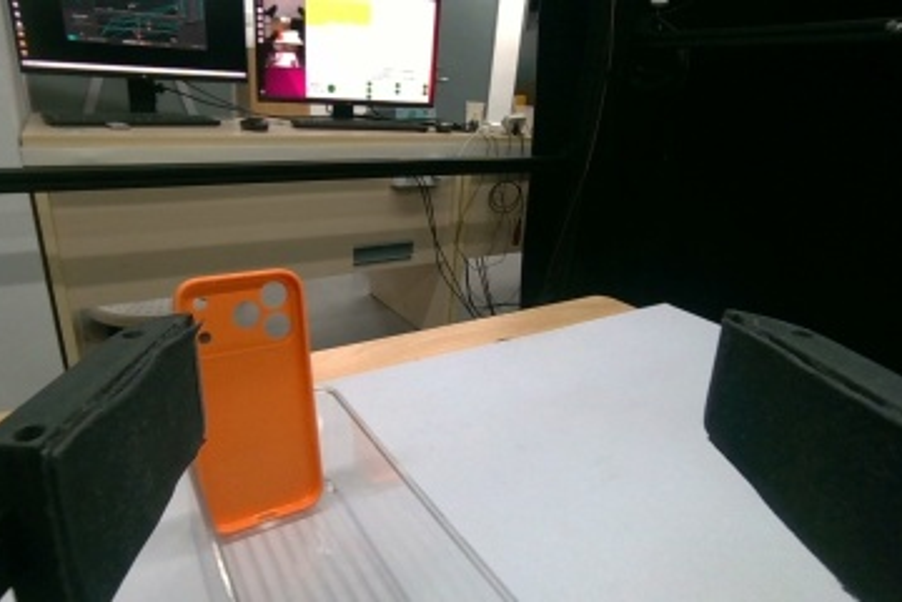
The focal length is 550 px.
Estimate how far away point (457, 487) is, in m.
0.38
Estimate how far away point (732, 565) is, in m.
0.33
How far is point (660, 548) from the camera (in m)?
0.34
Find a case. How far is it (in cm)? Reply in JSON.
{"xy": [254, 397], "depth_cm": 32.9}
